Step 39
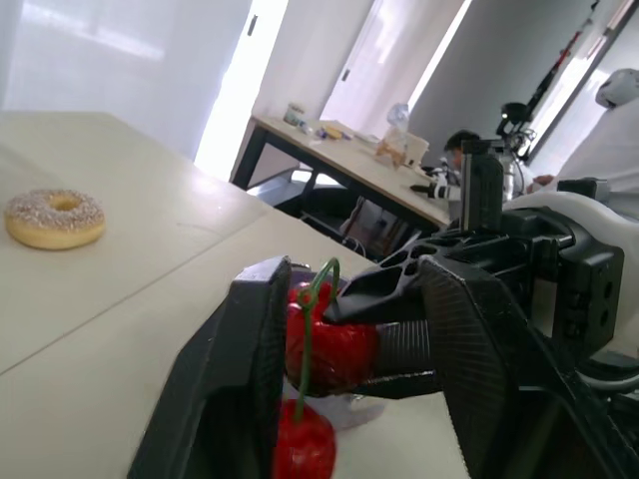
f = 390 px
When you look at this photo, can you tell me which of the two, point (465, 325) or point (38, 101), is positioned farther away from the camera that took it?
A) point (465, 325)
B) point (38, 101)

B

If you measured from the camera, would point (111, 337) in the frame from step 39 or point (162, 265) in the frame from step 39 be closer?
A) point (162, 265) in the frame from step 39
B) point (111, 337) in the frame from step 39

B

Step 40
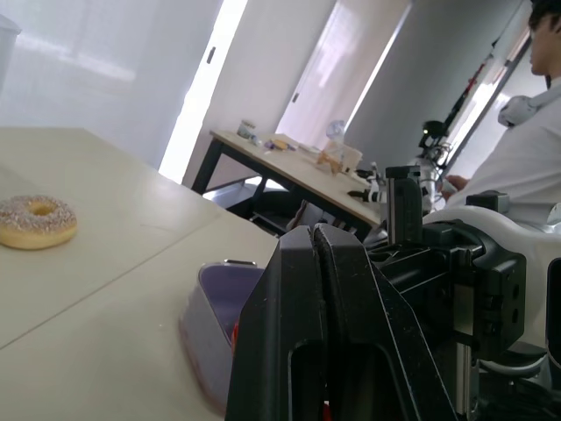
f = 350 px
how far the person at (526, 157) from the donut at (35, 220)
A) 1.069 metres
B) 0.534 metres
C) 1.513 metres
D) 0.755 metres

A

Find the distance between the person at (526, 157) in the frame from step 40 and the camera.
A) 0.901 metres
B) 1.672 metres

A

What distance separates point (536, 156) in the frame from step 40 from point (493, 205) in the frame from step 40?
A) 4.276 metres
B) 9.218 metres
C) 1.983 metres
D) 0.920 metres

D

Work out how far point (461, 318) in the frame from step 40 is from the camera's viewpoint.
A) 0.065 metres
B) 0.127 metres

B

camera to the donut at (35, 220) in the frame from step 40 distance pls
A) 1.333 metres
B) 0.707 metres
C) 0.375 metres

C

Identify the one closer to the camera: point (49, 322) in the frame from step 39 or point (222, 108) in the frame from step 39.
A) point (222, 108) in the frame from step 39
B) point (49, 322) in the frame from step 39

B

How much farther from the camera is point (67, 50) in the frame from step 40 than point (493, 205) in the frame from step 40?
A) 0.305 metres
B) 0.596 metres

B

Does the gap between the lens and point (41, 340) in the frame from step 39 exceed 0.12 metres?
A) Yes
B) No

A

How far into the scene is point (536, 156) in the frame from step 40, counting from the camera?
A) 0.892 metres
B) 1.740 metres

A

